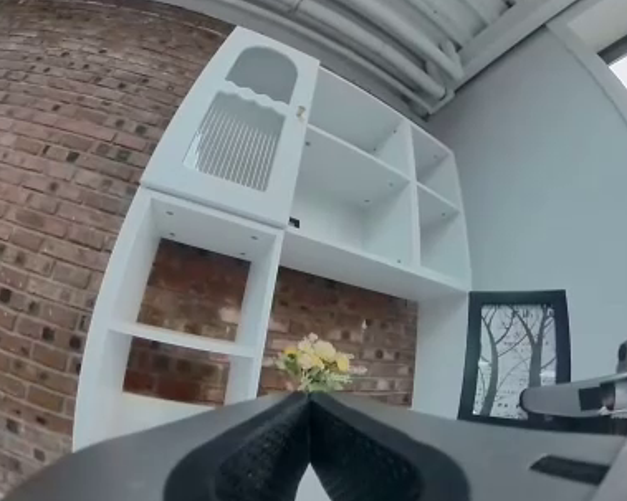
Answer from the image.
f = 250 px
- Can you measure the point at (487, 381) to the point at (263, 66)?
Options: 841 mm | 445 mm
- 841 mm
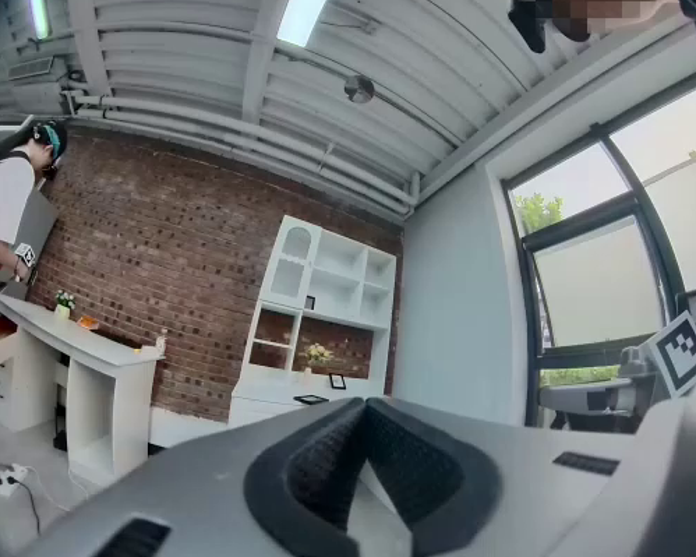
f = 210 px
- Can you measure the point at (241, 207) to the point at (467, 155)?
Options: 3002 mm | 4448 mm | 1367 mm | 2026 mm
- 2026 mm
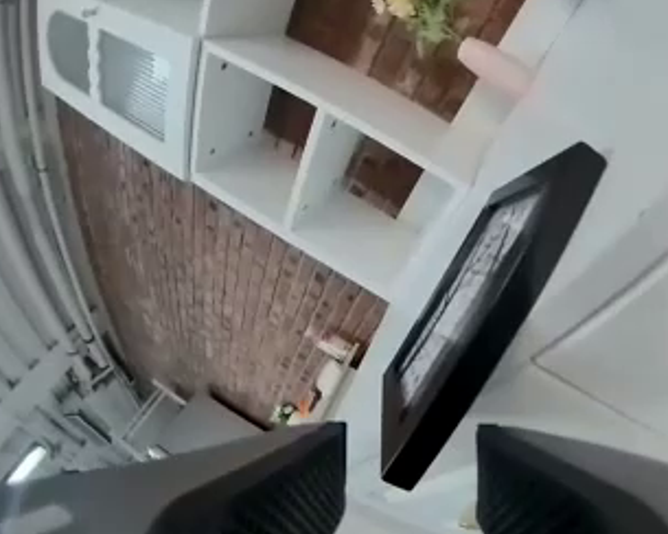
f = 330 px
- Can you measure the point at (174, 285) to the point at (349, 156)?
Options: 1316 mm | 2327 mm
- 1316 mm
